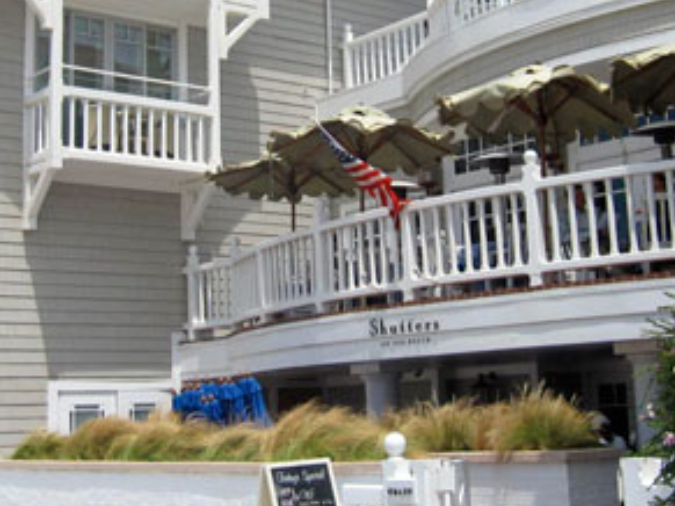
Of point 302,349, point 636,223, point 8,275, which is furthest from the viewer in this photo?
point 8,275

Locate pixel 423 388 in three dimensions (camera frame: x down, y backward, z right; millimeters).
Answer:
(1657, -15885, 1049)

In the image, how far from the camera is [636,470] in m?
8.15

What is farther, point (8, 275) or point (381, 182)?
point (8, 275)

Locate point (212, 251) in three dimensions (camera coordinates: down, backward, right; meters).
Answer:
(-0.02, -18.96, -1.84)

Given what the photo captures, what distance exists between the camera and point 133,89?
18.5 metres

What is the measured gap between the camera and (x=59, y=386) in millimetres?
17250

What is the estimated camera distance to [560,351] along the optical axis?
13320 millimetres

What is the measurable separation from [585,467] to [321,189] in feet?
27.4

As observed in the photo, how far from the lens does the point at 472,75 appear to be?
1653cm

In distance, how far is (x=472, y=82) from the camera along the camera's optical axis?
16.6 meters

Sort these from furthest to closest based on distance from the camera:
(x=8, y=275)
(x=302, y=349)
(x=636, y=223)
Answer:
(x=8, y=275), (x=302, y=349), (x=636, y=223)

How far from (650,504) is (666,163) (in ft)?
11.7

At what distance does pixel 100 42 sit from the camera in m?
18.4

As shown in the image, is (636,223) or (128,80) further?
(128,80)

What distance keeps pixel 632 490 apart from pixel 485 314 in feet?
12.3

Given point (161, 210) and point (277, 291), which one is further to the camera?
point (161, 210)

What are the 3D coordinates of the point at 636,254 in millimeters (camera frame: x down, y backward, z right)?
(9, -10809, 2493)

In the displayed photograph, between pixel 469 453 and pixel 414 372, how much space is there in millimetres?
4845

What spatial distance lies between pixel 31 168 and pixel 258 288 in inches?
155

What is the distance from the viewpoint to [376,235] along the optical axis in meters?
13.4

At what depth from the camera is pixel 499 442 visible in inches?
380

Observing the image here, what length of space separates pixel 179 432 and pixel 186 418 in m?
2.01
